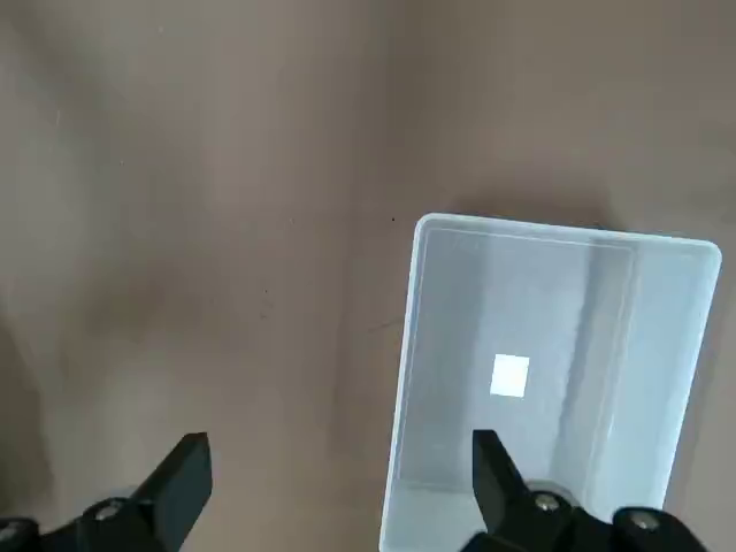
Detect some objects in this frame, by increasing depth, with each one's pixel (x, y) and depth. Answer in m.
- translucent white plastic bin: [577, 346]; 0.460 m
- white paper square: [508, 377]; 0.472 m

